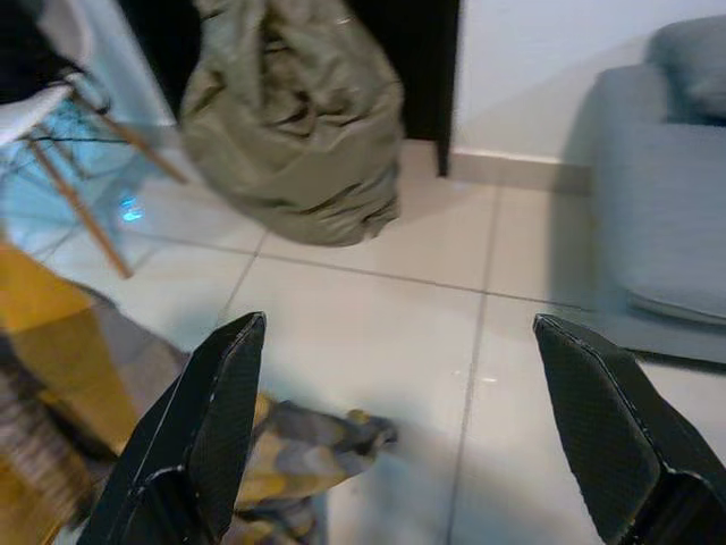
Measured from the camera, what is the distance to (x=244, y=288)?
1097 millimetres

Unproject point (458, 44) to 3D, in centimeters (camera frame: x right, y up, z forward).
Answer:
(20.1, 46.0, 96.2)

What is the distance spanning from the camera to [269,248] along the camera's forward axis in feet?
3.835

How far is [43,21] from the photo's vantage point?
978 mm

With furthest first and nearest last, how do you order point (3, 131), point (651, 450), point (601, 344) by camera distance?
point (3, 131)
point (601, 344)
point (651, 450)

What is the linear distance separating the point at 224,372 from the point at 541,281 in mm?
1013

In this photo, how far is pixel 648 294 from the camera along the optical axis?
0.616 metres

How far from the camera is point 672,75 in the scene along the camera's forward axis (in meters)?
0.816

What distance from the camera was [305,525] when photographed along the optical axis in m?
0.672

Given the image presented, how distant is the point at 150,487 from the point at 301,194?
95.9 cm

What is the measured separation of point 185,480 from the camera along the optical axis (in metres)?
0.067

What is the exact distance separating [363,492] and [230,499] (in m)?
0.803

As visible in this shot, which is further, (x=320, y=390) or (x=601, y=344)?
(x=320, y=390)

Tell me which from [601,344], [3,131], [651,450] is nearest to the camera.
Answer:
[651,450]

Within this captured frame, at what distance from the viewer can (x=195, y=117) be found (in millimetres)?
1075

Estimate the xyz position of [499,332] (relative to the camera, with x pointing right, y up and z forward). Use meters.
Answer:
(0.283, -0.142, 0.949)

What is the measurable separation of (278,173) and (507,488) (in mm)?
749

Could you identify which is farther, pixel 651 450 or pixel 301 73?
pixel 301 73

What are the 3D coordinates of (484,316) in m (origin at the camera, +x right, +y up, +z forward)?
(0.259, -0.111, 0.973)

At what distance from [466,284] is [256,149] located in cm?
54.8

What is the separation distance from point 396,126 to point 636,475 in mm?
963

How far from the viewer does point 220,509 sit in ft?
0.261
